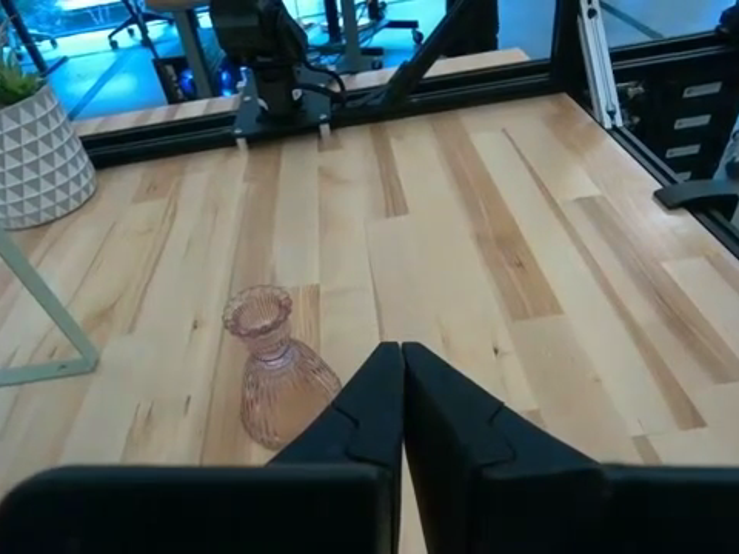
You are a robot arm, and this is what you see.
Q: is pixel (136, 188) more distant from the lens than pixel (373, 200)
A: Yes.
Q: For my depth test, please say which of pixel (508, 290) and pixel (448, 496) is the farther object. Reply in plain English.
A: Comparing how far pixel (508, 290) and pixel (448, 496) are from the camera, the farther is pixel (508, 290).
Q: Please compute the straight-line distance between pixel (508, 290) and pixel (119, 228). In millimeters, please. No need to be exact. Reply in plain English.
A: The distance from pixel (508, 290) to pixel (119, 228) is 411 mm.
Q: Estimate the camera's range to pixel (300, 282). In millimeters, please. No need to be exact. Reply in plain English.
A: Looking through the camera, pixel (300, 282) is about 427 mm away.
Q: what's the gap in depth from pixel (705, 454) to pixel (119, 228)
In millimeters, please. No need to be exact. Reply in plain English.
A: Relative to the camera, pixel (119, 228) is deeper than pixel (705, 454) by 260 mm.
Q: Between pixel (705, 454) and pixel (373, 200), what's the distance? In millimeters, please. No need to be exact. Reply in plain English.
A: The estimated distance from pixel (373, 200) to pixel (705, 454) is 345 mm.
